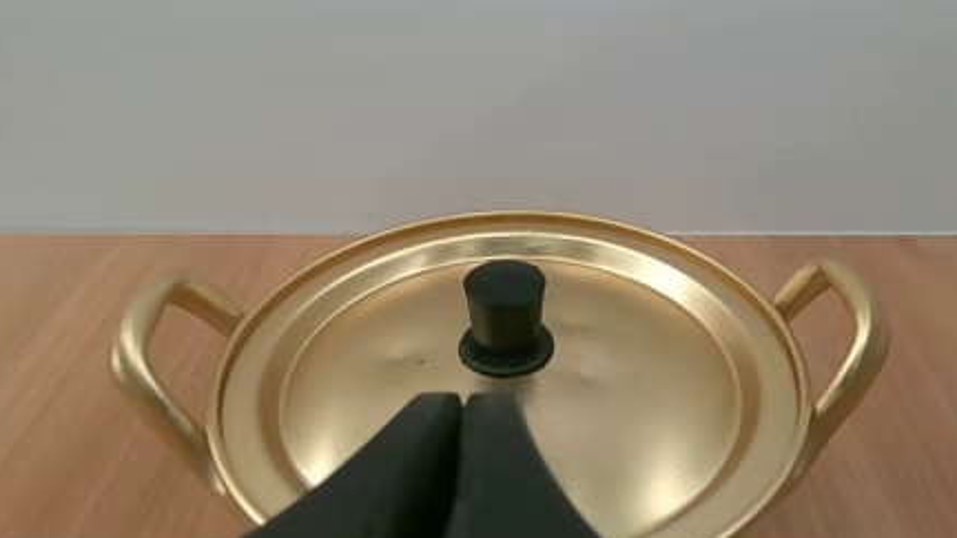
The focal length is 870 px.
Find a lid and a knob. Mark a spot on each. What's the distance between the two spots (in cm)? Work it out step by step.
Lid: pixel (634, 379), depth ≈ 24.6 cm
Knob: pixel (503, 319), depth ≈ 23.3 cm
Gap across the image ≈ 4.1 cm
Depth gap = 24.6 − 23.3 = 1.3 cm
Distance = √(gap across the image² + depth gap²) = √(4.1² + 1.3²) = 4.3 cm
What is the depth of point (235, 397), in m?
0.235
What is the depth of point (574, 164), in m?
0.430
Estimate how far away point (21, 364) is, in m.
0.348
